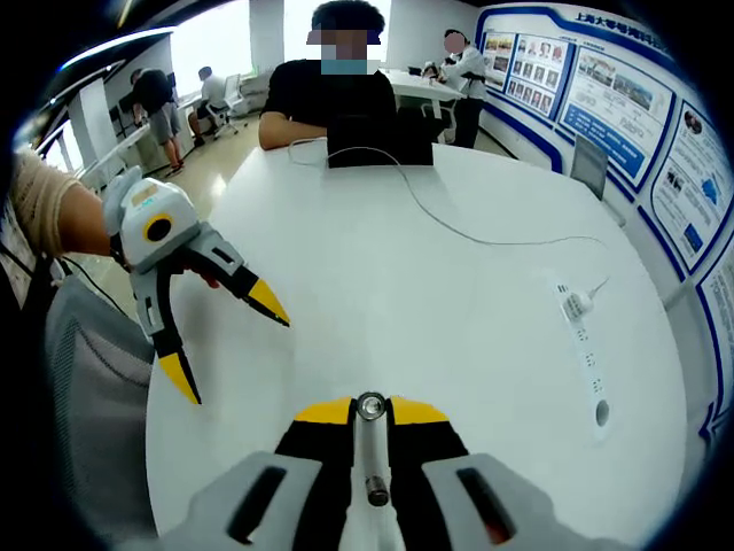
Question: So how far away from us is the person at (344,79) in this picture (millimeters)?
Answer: 498 millimeters

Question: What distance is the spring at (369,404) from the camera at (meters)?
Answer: 0.116 meters

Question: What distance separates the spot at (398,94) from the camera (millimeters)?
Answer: 1388 millimeters

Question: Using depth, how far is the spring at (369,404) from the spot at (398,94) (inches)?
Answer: 76.9 inches

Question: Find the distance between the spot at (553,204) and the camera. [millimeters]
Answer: 454 millimeters

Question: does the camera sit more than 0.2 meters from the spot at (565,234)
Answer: yes

